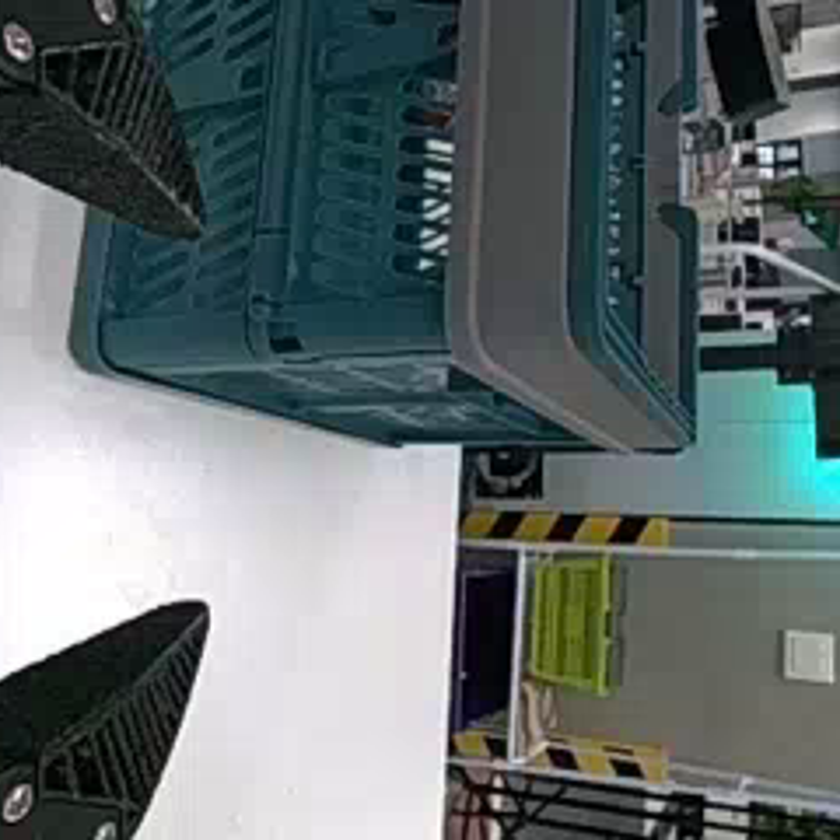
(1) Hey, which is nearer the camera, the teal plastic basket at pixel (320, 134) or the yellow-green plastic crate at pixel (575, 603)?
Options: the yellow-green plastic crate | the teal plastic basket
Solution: the teal plastic basket
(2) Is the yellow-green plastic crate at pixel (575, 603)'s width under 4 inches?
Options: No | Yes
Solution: No
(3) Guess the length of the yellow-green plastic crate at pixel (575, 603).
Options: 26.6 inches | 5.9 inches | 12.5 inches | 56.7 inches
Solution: 12.5 inches
